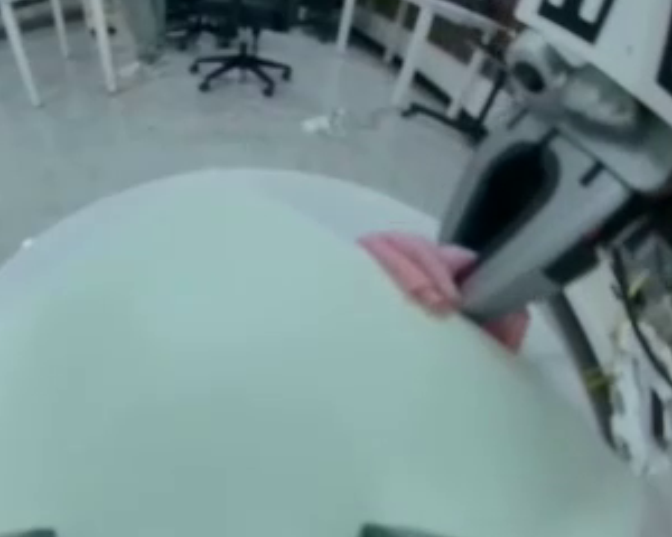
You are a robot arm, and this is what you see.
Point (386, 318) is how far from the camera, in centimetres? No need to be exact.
16 cm

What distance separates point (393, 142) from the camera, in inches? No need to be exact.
79 in

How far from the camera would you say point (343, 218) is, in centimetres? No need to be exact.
30 cm

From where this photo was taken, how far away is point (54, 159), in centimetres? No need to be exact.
123 cm

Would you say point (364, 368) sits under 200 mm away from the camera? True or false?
True

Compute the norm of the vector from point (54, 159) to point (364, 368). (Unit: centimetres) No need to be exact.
176 cm

